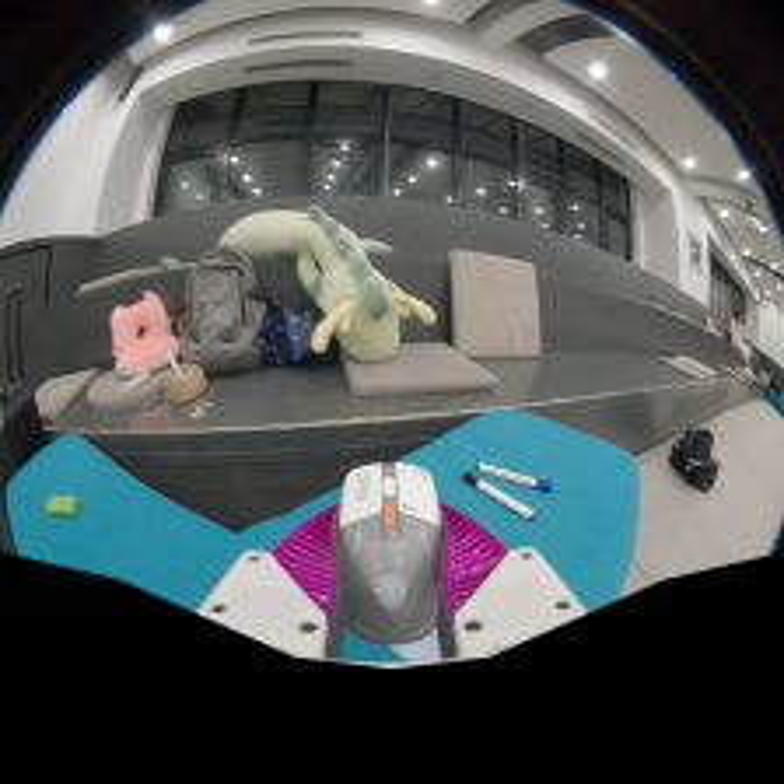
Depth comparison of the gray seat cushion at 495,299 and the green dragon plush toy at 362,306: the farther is the gray seat cushion.
